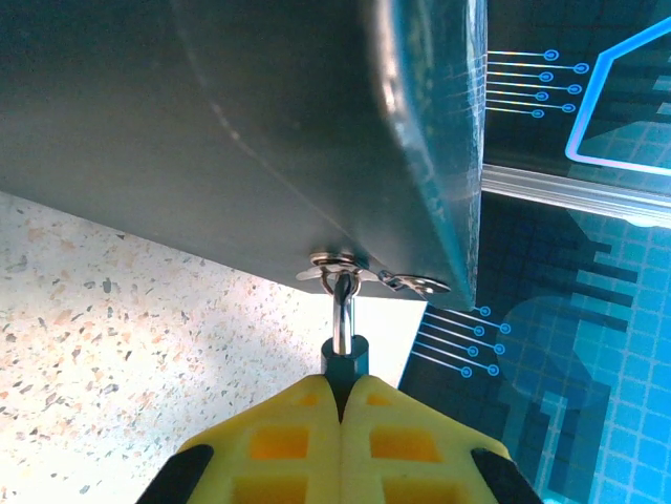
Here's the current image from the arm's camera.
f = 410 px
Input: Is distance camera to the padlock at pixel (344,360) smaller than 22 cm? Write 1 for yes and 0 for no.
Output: 1
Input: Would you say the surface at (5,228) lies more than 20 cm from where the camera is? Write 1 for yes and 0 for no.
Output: 0
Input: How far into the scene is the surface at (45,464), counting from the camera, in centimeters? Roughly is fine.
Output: I'd estimate 12 cm.
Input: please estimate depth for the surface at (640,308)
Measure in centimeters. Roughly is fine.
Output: It's about 65 cm away.
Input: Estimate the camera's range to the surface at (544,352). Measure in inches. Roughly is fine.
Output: 26 in.
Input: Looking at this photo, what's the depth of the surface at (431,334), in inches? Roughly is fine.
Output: 28 in from the camera.
